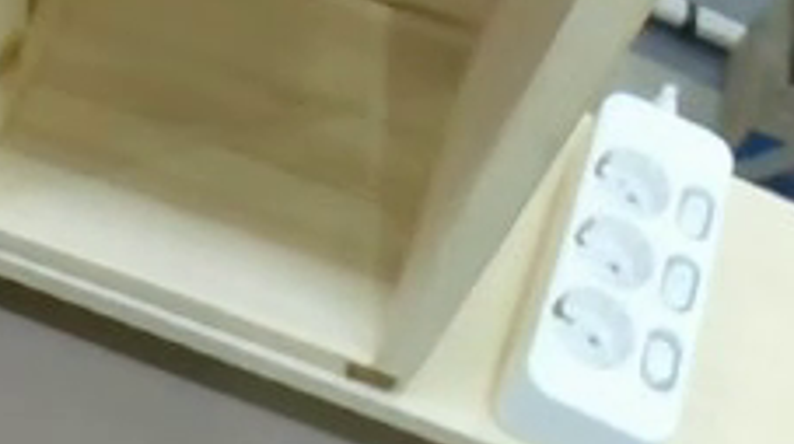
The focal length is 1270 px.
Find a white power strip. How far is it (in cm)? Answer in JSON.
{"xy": [599, 368], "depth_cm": 50.2}
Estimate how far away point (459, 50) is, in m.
0.575
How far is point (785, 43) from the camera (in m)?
1.750
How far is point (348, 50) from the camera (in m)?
0.570
